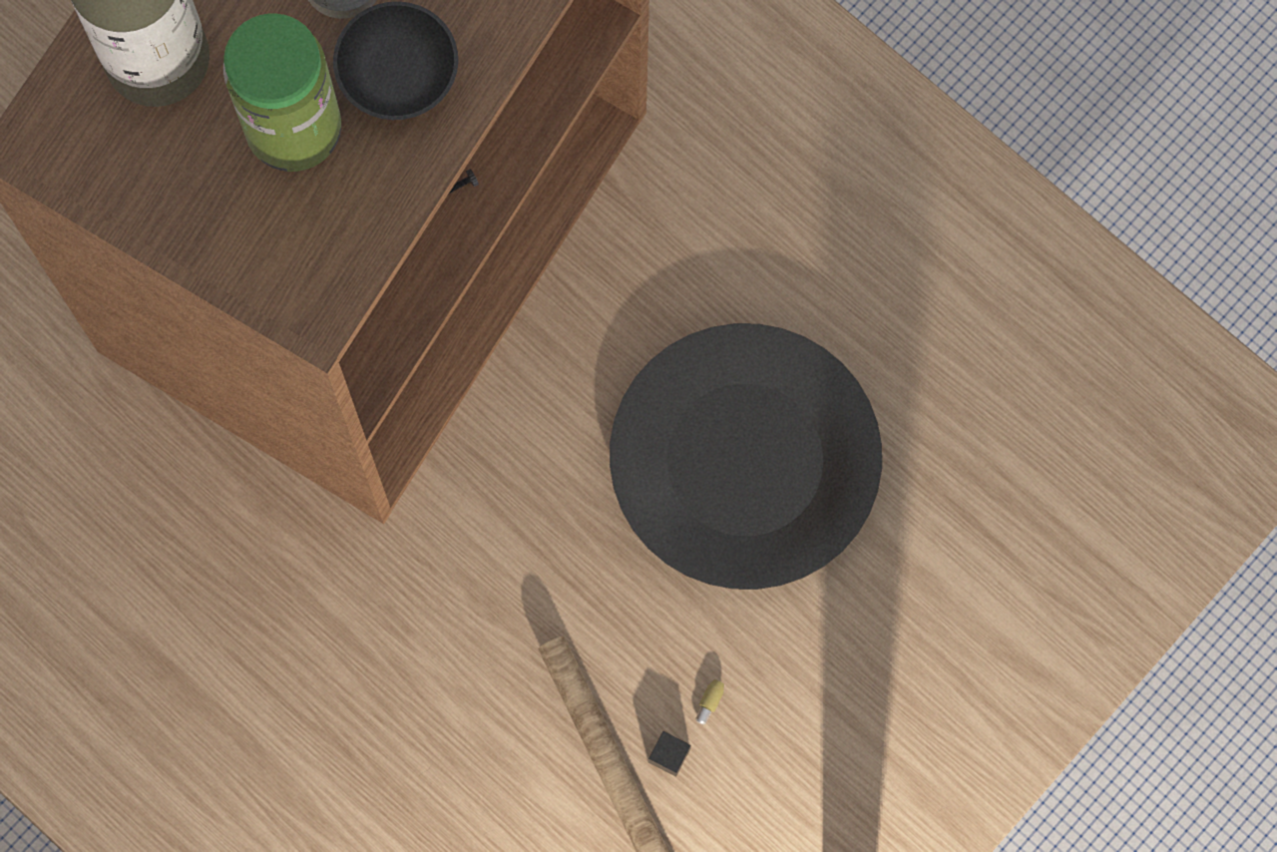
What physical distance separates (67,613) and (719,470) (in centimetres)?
57.7

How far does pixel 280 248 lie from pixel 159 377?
49.2cm

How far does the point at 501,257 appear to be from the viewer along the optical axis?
2714 millimetres

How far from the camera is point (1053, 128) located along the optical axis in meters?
3.430

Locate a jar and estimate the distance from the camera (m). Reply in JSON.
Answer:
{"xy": [282, 92], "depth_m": 2.048}

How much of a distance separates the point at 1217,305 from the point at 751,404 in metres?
0.883

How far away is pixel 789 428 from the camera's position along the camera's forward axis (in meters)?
2.689

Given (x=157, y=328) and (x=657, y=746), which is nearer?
(x=157, y=328)

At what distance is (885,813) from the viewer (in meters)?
2.616

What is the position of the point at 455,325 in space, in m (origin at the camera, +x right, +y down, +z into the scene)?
(-0.161, -0.088, 2.699)

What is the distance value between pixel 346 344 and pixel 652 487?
56.3 centimetres

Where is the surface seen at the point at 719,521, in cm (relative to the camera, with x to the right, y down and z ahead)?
(7.1, 8.3, 266.9)

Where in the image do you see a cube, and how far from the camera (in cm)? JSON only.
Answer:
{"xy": [669, 753], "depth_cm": 260.0}

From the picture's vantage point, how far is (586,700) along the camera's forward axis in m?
2.612

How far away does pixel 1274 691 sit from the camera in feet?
10.782

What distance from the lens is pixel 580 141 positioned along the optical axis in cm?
273.9

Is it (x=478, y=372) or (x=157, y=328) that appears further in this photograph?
(x=478, y=372)

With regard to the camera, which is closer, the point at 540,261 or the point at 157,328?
the point at 157,328

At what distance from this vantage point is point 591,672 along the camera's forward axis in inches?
104.03
